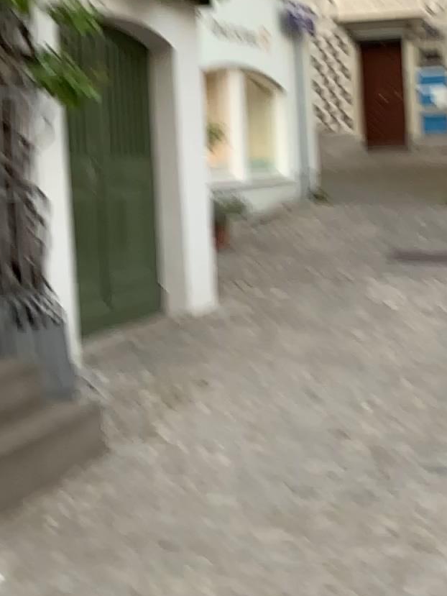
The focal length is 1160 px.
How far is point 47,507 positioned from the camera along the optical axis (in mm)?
4253

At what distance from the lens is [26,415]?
4628 mm

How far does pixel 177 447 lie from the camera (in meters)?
4.94

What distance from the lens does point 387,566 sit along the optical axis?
372cm

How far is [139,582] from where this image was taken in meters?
3.64
